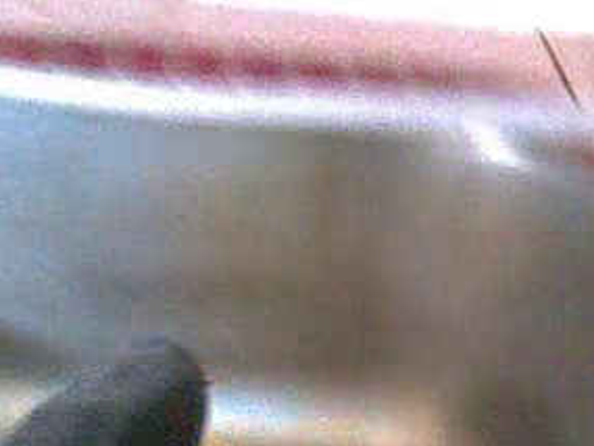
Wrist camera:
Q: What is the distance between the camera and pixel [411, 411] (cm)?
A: 30.9 centimeters
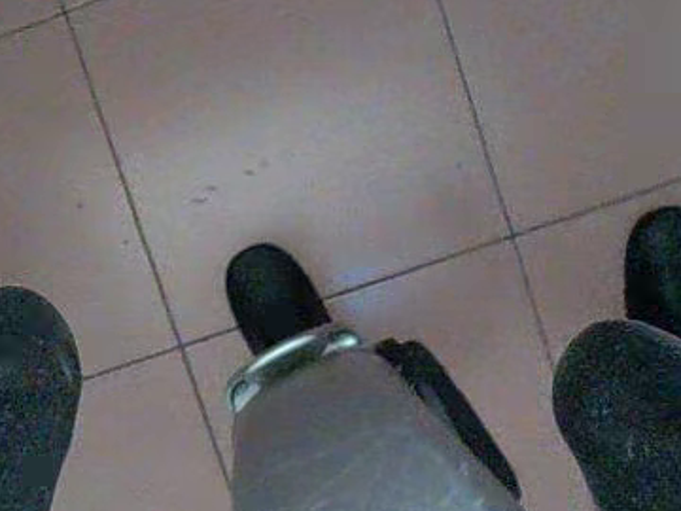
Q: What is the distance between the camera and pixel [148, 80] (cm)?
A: 63.4 centimeters
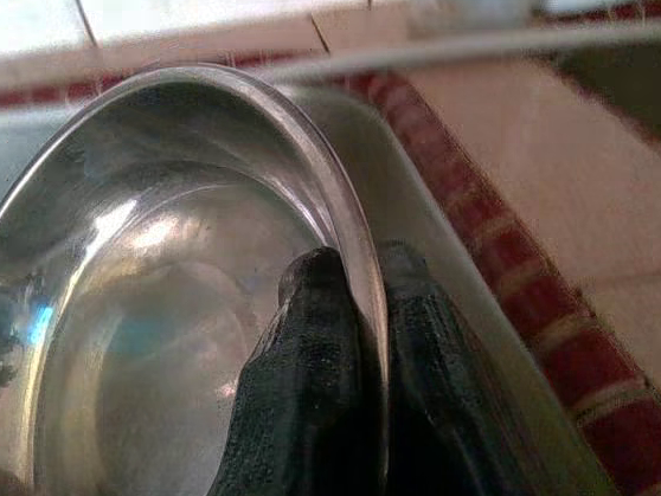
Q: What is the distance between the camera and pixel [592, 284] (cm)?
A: 14.0 centimeters
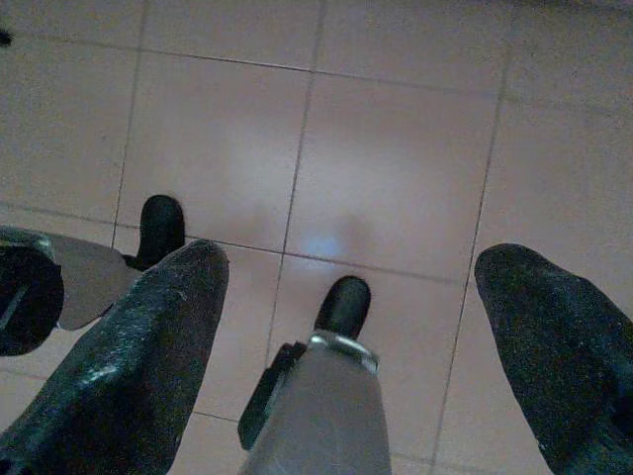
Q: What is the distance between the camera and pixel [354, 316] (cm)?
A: 63.6 centimeters
